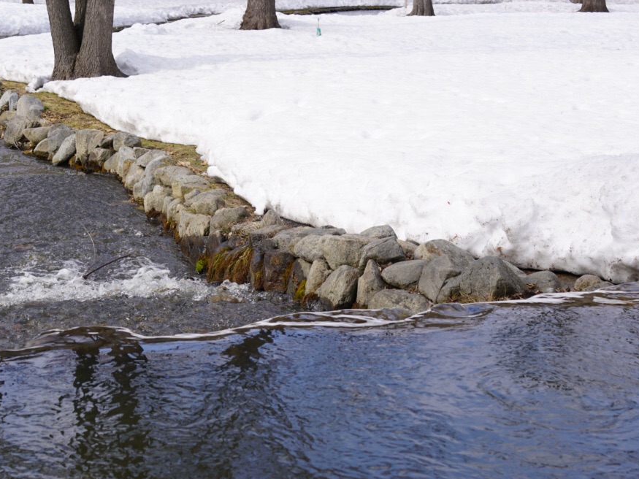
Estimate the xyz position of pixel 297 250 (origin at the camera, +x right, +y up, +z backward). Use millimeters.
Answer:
(-174, -81, -8069)

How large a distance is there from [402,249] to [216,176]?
10.8ft

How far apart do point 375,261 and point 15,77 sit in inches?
439

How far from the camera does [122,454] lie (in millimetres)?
4752

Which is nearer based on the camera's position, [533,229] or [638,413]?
[638,413]

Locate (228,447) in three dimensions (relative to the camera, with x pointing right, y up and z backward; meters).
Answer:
(-0.42, -0.97, -4.82)

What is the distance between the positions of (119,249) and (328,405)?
427 cm

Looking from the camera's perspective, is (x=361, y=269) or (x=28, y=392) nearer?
(x=28, y=392)

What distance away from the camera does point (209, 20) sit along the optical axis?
25701mm

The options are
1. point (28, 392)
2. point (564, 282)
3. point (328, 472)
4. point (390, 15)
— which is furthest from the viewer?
point (390, 15)

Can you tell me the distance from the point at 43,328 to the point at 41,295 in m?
0.76

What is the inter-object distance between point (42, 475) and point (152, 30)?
711 inches

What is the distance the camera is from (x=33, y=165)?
1241 cm

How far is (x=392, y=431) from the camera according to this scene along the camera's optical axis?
4.97 metres

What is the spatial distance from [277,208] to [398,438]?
4556 millimetres

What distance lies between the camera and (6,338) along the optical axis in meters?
6.87

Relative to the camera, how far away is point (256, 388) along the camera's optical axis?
18.2 ft

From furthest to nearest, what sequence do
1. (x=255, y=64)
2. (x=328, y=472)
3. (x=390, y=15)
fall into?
1. (x=390, y=15)
2. (x=255, y=64)
3. (x=328, y=472)

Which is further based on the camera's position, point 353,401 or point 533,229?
point 533,229

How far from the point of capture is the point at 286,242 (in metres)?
8.23

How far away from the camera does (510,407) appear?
17.1 ft

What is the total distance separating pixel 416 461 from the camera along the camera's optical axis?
4665 millimetres

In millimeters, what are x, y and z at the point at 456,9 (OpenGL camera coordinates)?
(4347, 7331, -33052)
